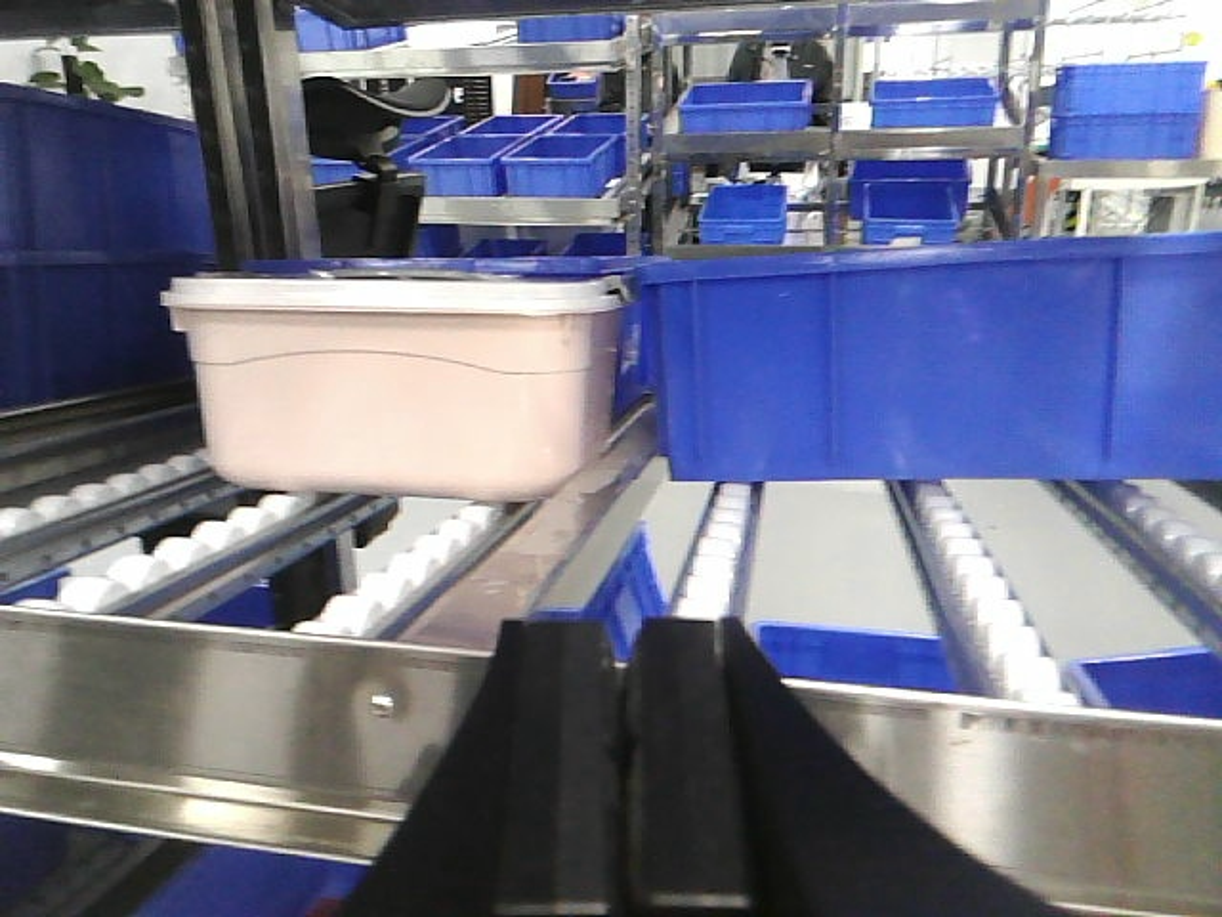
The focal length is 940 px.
How much is the width of the white bin at pixel column 403, row 383? Give it in centimetres. A rough figure will do. Leave out the unit.
Answer: 15
Any idea how far the shelf rail at pixel column 231, row 717 is from the blue crate at pixel column 936, row 352? Give it in centimetres. A rough figure will do. Leave out the unit.
Answer: 50
What does the white bin at pixel column 403, row 383 measure lengthwise? Give it in centimetres. A rough figure will do. Leave out the unit.
Answer: 30
Between the shelf rail at pixel column 231, row 717 and the blue crate at pixel column 936, row 352, what's closest to the camera?
Answer: shelf rail
